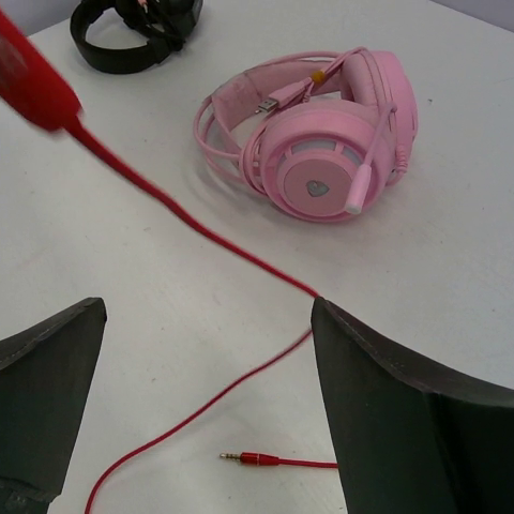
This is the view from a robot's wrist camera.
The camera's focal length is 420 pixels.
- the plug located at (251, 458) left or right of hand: right
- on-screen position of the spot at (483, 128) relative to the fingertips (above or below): above
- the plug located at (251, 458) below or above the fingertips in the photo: below
